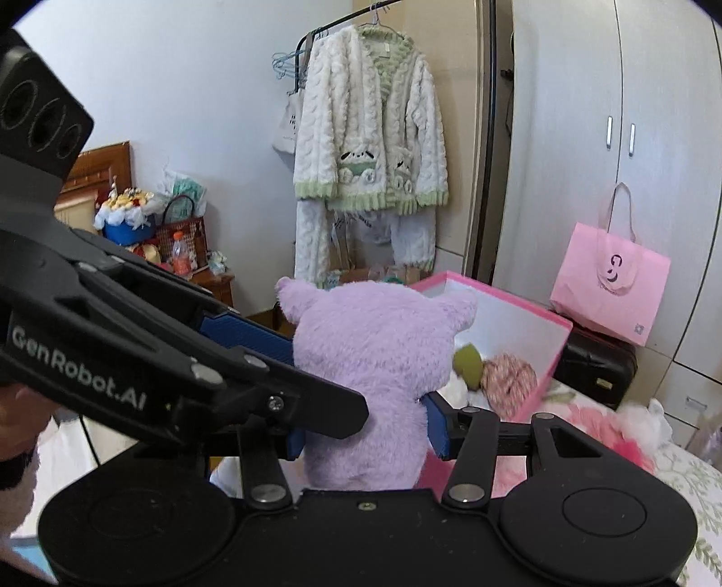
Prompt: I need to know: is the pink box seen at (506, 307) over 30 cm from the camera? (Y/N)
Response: Y

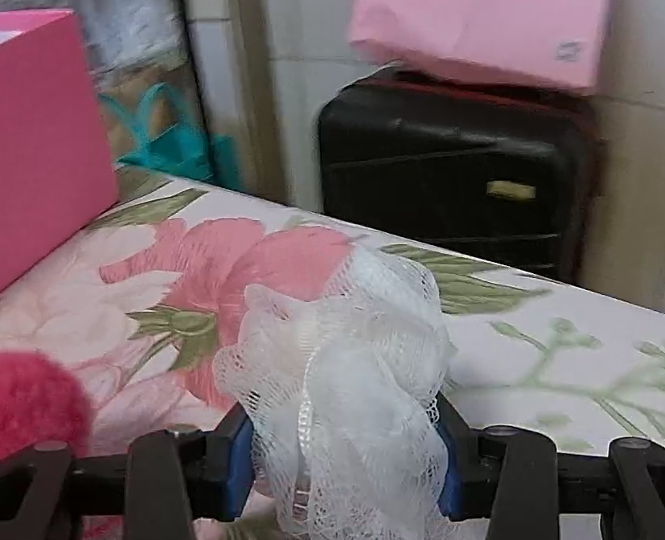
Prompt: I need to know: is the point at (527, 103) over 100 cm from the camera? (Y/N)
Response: N

